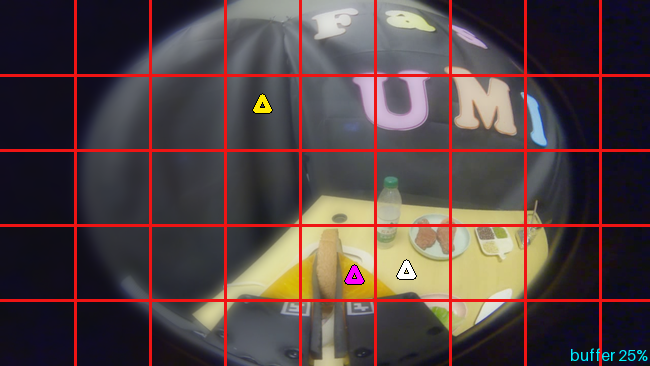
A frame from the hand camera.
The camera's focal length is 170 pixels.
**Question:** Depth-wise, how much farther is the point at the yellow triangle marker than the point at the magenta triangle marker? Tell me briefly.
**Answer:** Roughly 0.505 m.

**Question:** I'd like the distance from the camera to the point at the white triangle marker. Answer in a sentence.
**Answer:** Its depth is about 0.352 m.

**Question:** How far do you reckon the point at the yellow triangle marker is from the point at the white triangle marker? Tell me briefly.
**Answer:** Somewhere around 0.883 m.

